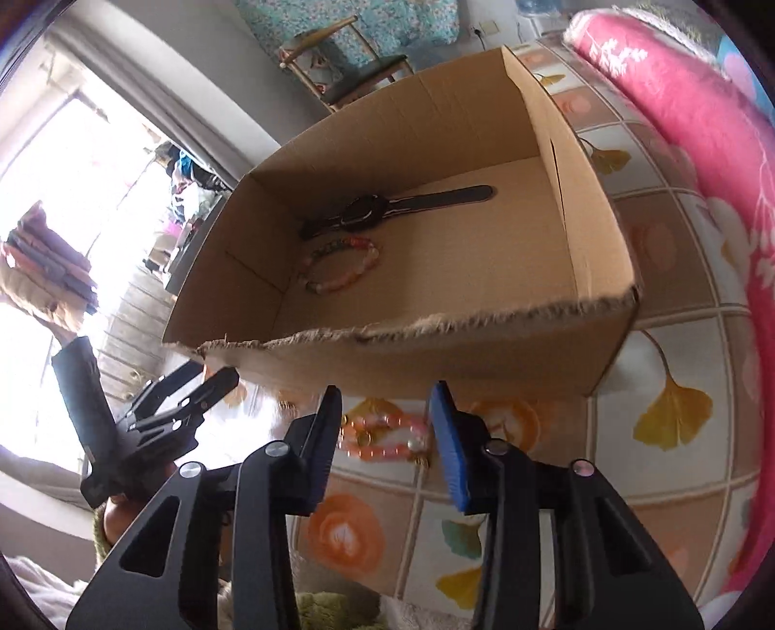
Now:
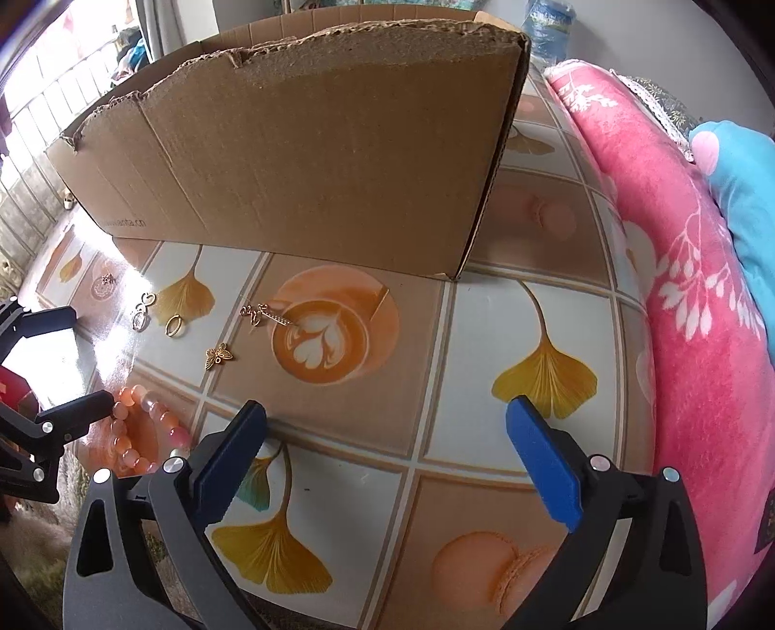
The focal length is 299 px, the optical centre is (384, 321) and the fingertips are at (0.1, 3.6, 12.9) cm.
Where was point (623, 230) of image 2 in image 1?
[713, 223]
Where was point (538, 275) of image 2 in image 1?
[656, 318]
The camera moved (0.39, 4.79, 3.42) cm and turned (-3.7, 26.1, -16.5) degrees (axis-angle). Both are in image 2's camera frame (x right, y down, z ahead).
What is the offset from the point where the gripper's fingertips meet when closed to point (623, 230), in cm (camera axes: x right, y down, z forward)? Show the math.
In image 1: (713, 223)
Lens distortion: too large to triangulate
Depth ~ 16.2 cm
Right of the camera ~ 17.9 cm
Down from the camera ~ -6.8 cm
Offset = (right, down, depth) - fingertips = (17.9, -6.8, 16.2) - (0.1, 3.6, 12.9) = (17.8, -10.4, 3.3) cm
Between the fingers? no
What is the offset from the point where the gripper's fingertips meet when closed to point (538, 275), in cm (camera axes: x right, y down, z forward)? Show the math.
In image 1: (656, 318)
Lens distortion: too large to triangulate
Depth ~ 13.9 cm
Right of the camera ~ 8.0 cm
Down from the camera ~ -2.4 cm
Offset = (right, down, depth) - fingertips = (8.0, -2.4, 13.9) - (0.1, 3.6, 12.9) = (7.9, -6.0, 1.0) cm
Between the fingers? no
